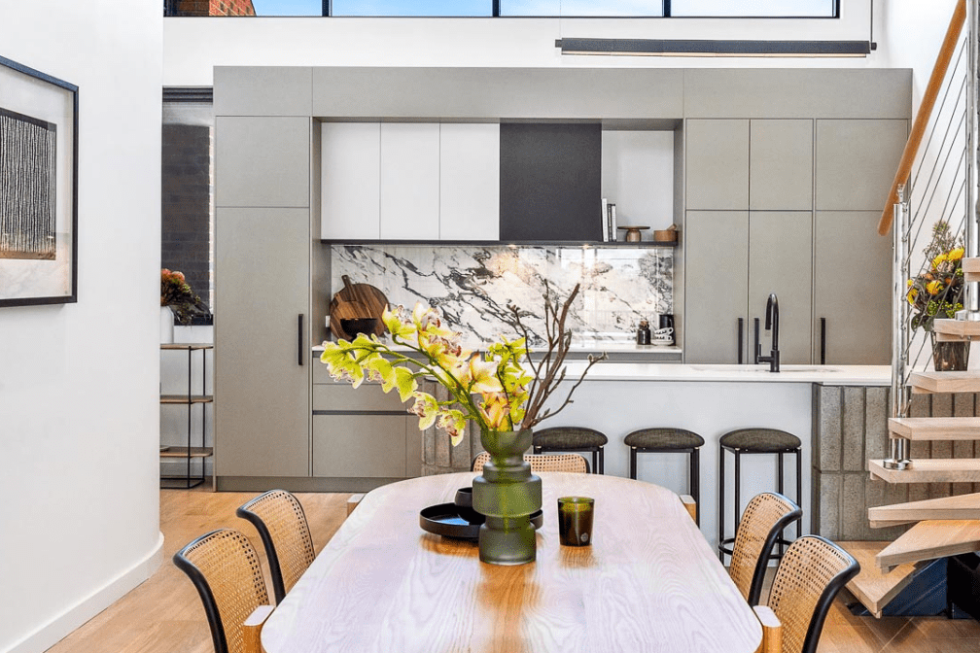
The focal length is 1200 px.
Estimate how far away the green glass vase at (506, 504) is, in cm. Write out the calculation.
Edge pixels: (506, 431), (506, 564)
Real span ~ 29.4 cm
Span in pixels = 564 - 431 = 133 px
Depth = focal length * real span / span in pixels = 1200 * 29.4 / 133 = 265.3 cm
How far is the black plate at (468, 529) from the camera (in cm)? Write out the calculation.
Edge pixels: (419, 513), (542, 525)
Real span ~ 29.4 cm
Span in pixels = sqrt((542 - 419)**2 + (525 - 513)**2) = 124 px
Depth = focal length * real span / span in pixels = 1200 * 29.4 / 124 = 284.5 cm
